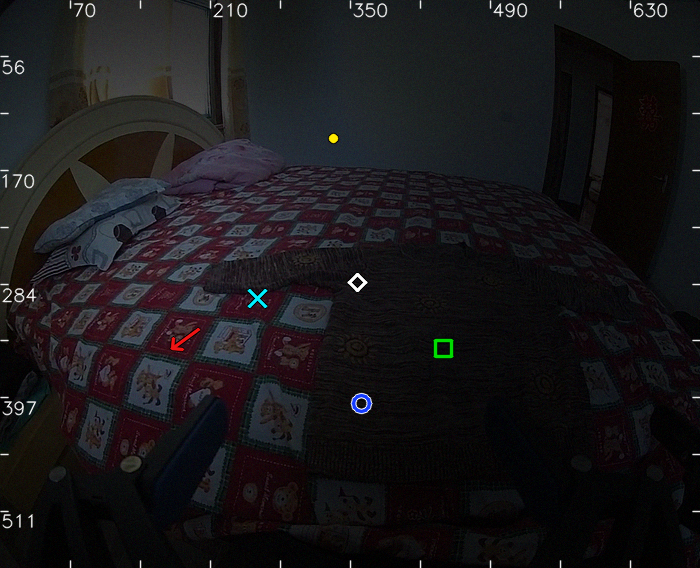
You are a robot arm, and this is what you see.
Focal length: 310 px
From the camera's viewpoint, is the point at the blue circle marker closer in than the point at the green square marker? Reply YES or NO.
YES
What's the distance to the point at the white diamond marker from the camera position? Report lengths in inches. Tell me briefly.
20.7 inches from the camera.
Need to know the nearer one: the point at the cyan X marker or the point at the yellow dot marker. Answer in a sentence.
That's the point at the cyan X marker.
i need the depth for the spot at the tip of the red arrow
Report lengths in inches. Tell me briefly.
Approximately 14.4 inches.
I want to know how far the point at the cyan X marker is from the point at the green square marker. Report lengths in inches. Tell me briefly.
Roughly 11.4 inches.
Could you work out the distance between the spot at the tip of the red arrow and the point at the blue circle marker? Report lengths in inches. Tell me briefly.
Around 10.4 inches.
